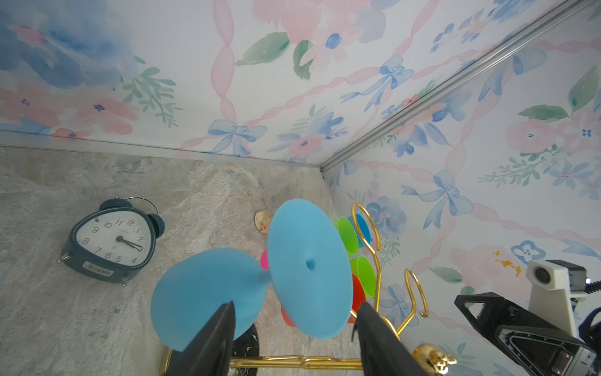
Would cropping away the left half of the photo leave the dark alarm clock in it? -> no
If the foot disc slid steadily leftward across the picture while the dark alarm clock stayed put, would their side-to-side gap shrink at first? -> yes
